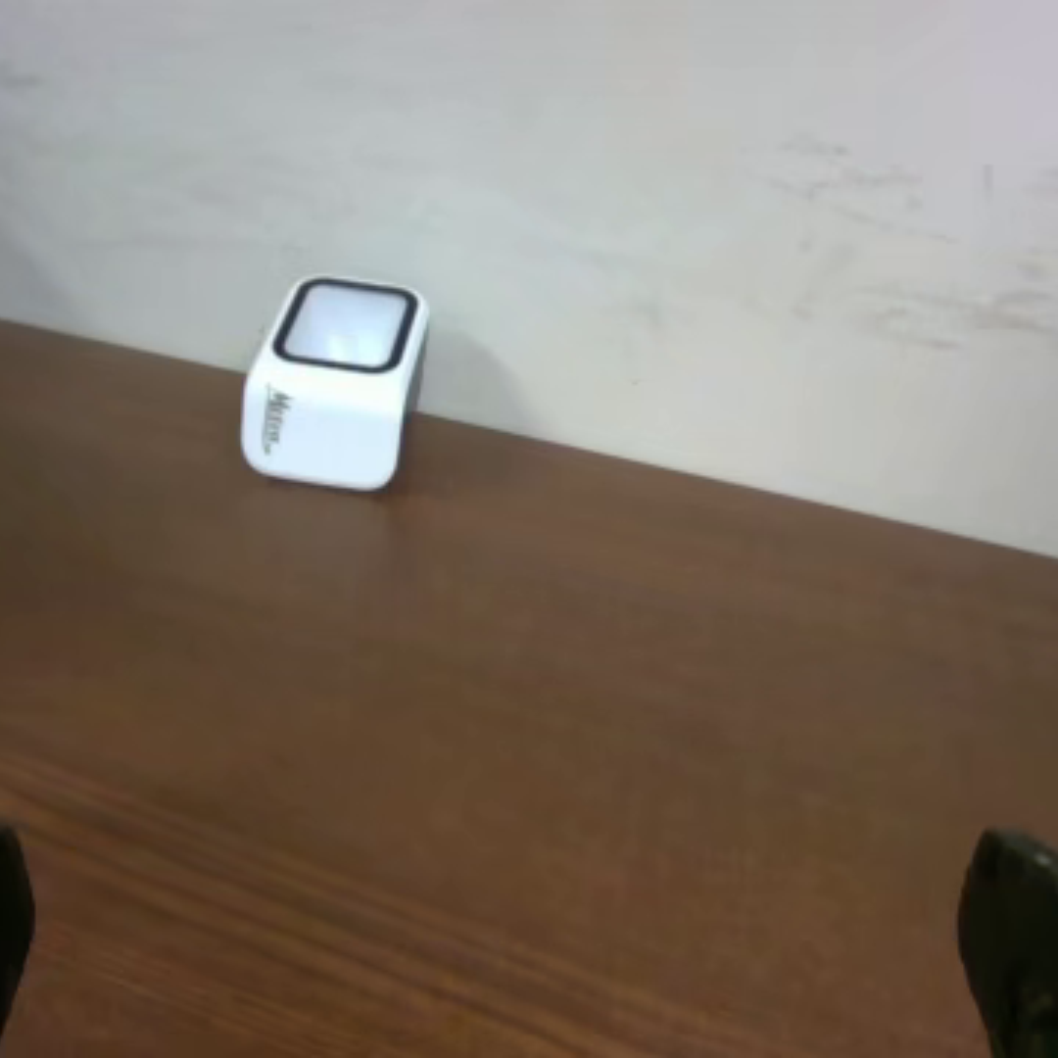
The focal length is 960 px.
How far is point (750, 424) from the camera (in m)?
0.609
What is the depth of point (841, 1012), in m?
0.288
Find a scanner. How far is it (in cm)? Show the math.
Position in the image: (339, 386)
Edge pixels: (252, 368), (414, 395)
Size in pixels = sqrt((414 - 252)**2 + (395 - 368)**2) = 164 px
Real size ~ 9.2 cm
Depth = focal length * real size / size in pixels = 960 * 9.2 / 164 = 53.9 cm
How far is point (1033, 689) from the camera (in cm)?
45.7
